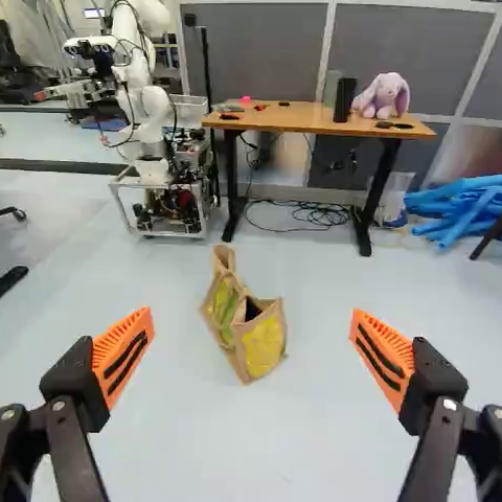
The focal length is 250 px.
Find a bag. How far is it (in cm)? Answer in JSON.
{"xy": [247, 324], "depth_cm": 80.1}
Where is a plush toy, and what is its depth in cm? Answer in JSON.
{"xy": [384, 99], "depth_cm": 117.1}
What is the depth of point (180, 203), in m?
1.479
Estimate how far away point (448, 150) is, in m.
1.610
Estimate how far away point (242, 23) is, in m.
1.325
